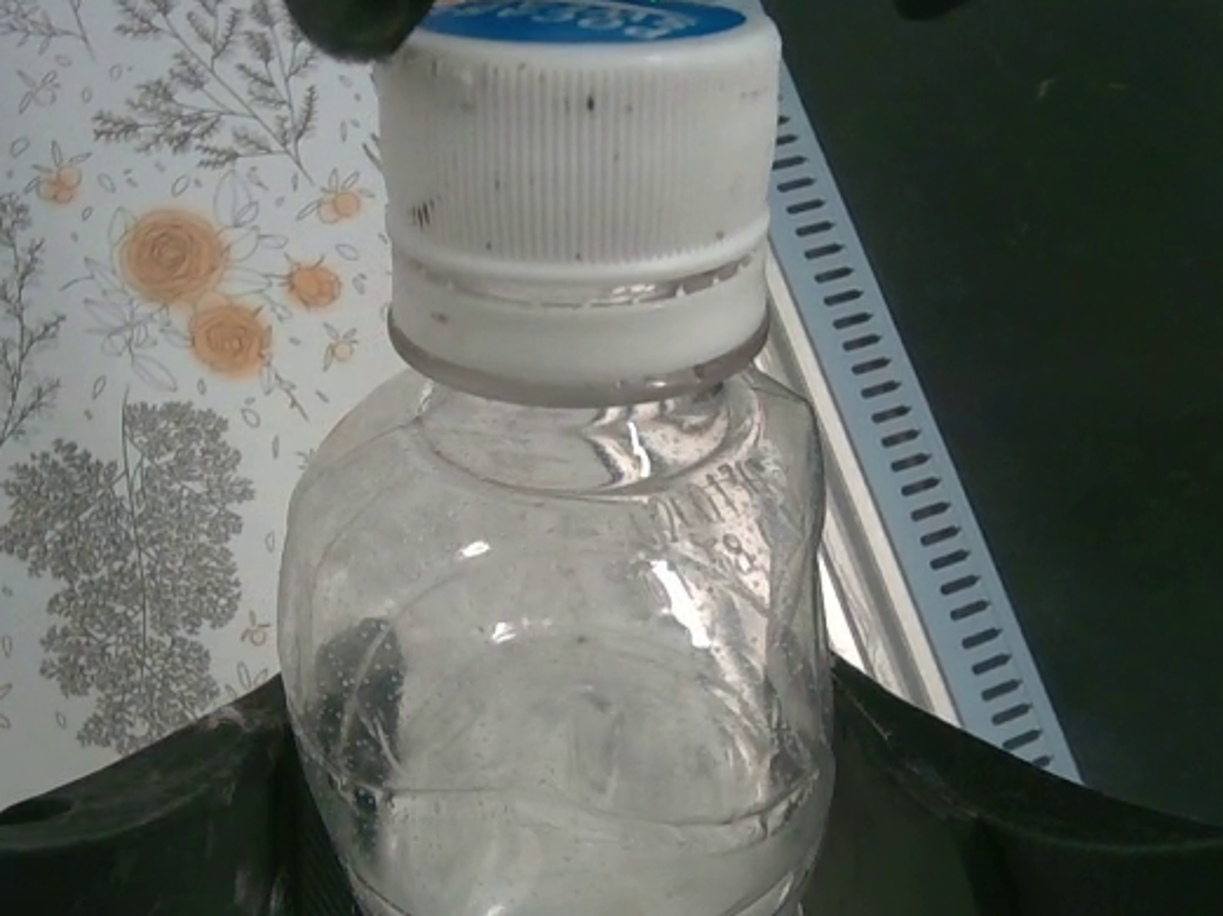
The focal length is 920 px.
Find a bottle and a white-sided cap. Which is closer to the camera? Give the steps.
Bottle: pixel (552, 651), depth ≈ 7.9 cm
White-sided cap: pixel (578, 142), depth ≈ 5.8 cm
Compare the depths: 5.8 < 7.9
Closer to the camera: white-sided cap
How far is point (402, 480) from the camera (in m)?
0.083
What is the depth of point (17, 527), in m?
0.331
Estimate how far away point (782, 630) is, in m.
0.089
